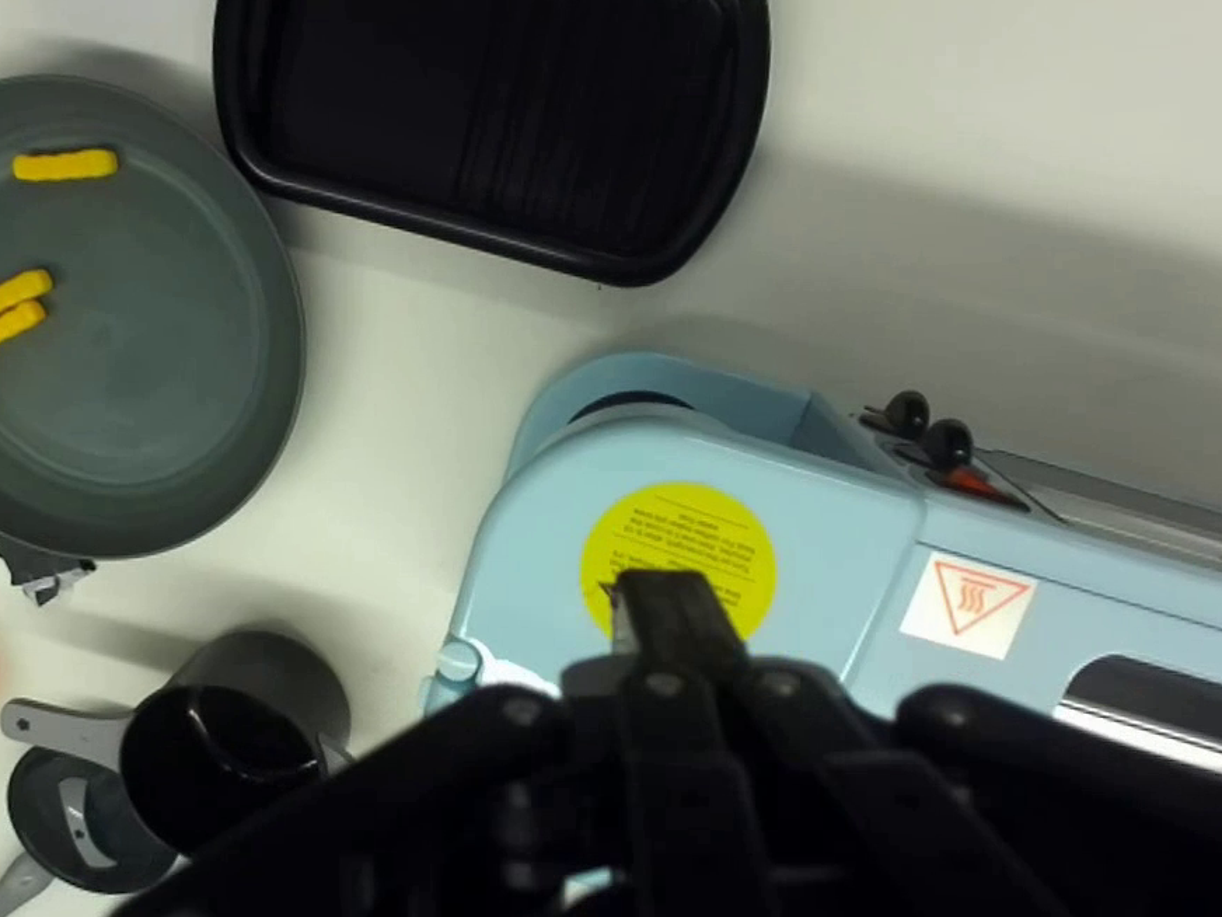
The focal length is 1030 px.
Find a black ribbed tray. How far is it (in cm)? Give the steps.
Position in the image: (529, 128)
Opposite edges: (227, 143), (753, 143)
Apparent size = 753 - 227 = 526 px
True size ~ 25.4 cm
Distance from the camera = focal length * true size / apparent size = 1030 * 25.4 / 526 = 49.7 cm
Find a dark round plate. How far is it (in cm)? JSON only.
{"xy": [111, 450], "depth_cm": 58.8}
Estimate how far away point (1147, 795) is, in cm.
10.5
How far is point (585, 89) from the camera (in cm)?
48.9
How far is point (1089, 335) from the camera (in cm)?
49.9
